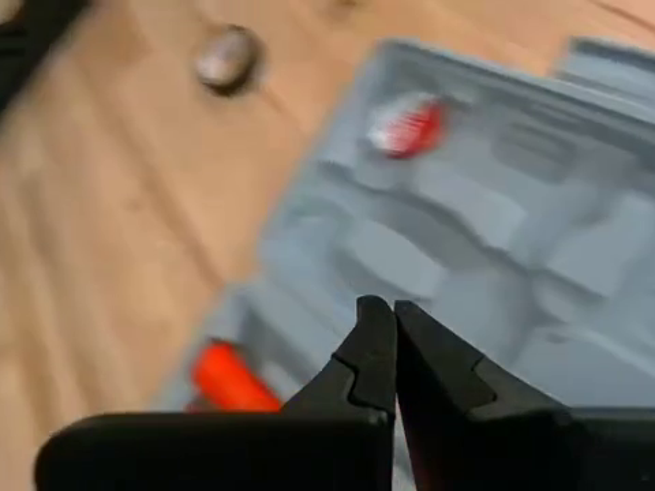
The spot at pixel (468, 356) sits 73 mm from the camera.
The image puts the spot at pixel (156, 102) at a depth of 317 mm.
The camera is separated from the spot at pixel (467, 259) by 169 mm.
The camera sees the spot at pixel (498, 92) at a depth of 174 mm.
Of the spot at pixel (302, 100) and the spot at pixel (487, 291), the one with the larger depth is the spot at pixel (302, 100).
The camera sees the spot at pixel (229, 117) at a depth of 276 mm.
